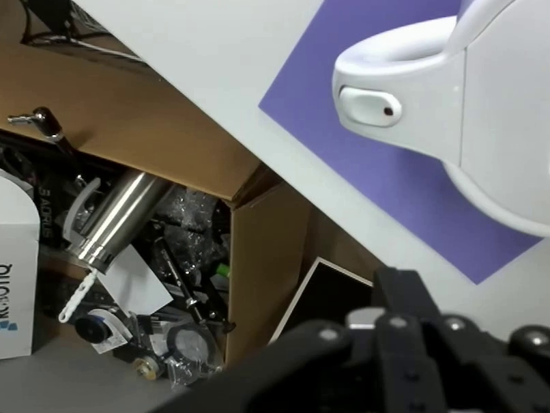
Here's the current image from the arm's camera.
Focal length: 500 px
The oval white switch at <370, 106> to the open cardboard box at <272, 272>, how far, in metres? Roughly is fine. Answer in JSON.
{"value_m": 0.87}
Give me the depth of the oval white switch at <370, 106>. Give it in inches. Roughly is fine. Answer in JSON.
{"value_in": 9}
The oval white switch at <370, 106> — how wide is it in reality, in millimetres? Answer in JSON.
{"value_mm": 16}
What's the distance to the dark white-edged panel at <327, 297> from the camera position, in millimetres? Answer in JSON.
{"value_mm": 1256}
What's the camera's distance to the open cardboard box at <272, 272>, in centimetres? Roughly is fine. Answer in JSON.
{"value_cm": 109}
